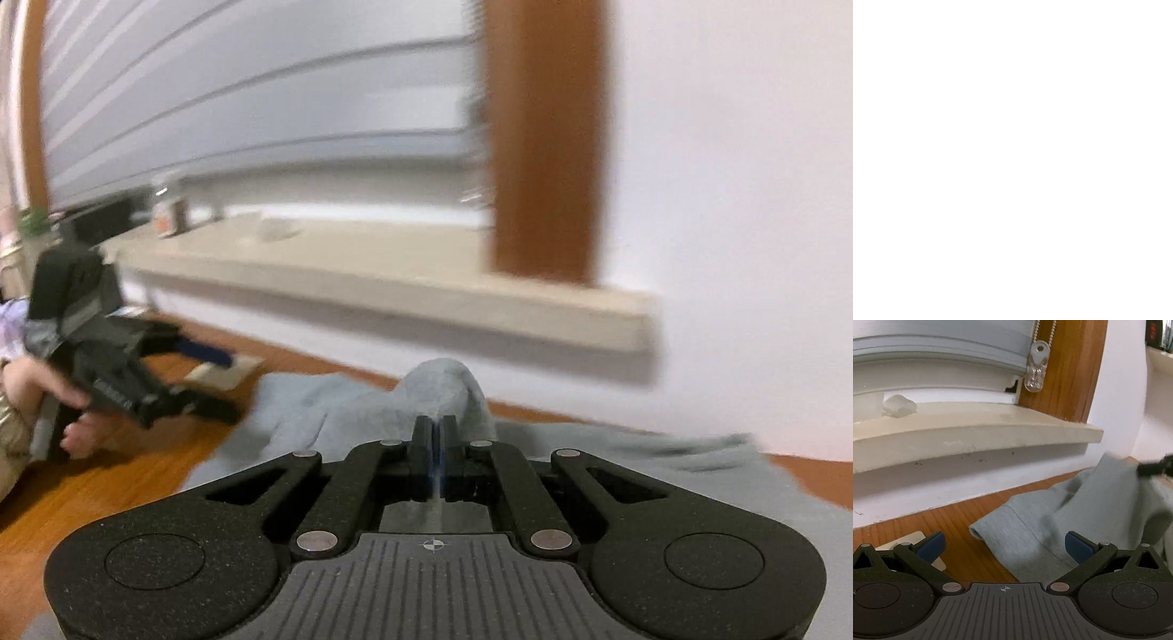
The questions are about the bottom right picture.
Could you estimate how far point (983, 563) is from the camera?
159 mm
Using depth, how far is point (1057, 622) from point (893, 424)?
162 mm
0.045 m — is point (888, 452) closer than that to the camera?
No
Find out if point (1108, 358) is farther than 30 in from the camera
No
